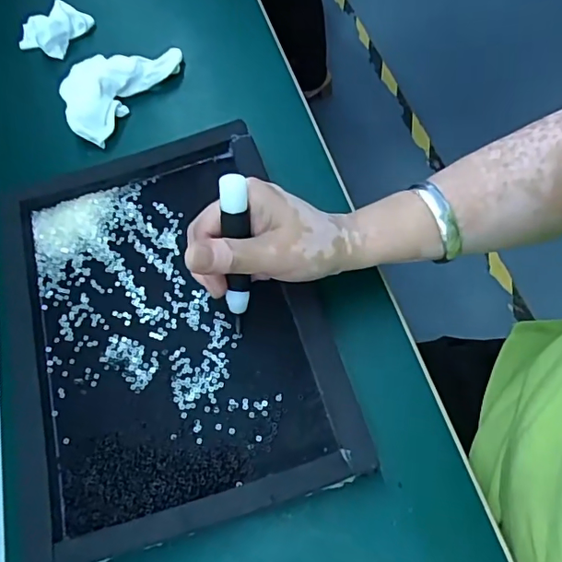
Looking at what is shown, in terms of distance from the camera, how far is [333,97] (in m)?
1.51

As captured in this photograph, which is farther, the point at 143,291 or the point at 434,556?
the point at 143,291

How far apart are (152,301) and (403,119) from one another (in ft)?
4.10

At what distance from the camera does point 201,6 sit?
0.60m

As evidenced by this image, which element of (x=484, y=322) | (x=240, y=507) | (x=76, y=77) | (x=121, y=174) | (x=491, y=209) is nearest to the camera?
(x=240, y=507)

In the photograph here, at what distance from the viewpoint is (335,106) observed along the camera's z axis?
1490 millimetres

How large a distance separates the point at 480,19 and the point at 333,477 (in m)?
1.66

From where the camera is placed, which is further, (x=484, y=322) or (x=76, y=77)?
(x=484, y=322)

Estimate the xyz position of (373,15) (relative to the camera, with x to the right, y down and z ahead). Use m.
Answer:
(0.304, -0.873, 1.686)

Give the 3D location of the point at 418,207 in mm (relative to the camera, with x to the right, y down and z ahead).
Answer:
(94, -50, 351)

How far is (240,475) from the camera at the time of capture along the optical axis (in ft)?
1.06

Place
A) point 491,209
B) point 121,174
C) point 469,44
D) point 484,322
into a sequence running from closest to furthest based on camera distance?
1. point 491,209
2. point 121,174
3. point 484,322
4. point 469,44

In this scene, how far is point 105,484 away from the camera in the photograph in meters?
0.32

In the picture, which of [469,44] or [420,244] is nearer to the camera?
[420,244]

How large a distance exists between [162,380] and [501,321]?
977 mm

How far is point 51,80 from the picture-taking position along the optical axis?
1.793 ft

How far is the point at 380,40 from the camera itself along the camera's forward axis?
1627 mm

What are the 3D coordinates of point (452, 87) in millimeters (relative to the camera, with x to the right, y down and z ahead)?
(542, -609, 1620)

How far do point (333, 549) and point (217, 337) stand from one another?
157mm

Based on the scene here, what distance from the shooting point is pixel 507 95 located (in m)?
1.64

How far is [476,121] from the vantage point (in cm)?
166.0

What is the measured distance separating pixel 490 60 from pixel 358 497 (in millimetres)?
1624

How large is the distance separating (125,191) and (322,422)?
0.847ft
